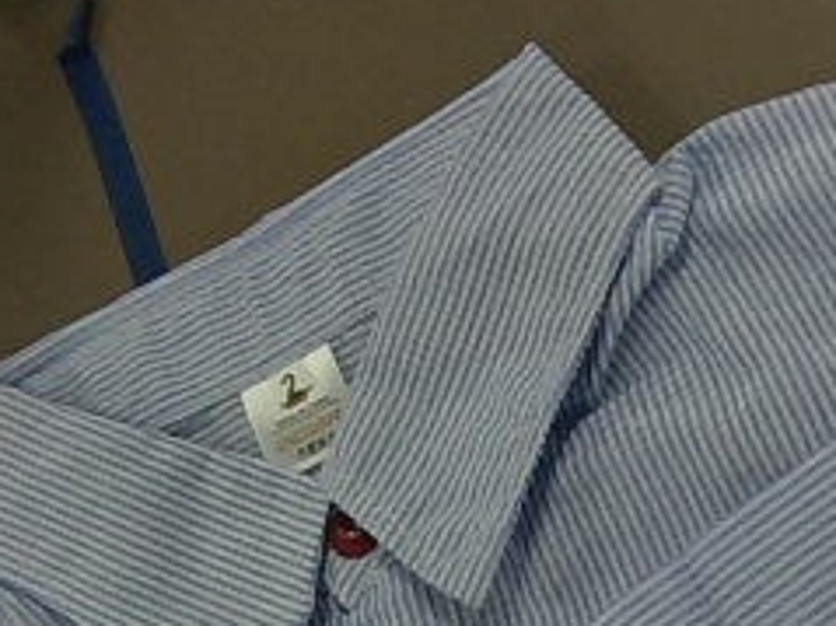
object width the white neck label = 1.0 inches
the white neck label depth (from camera) = 14.7 inches
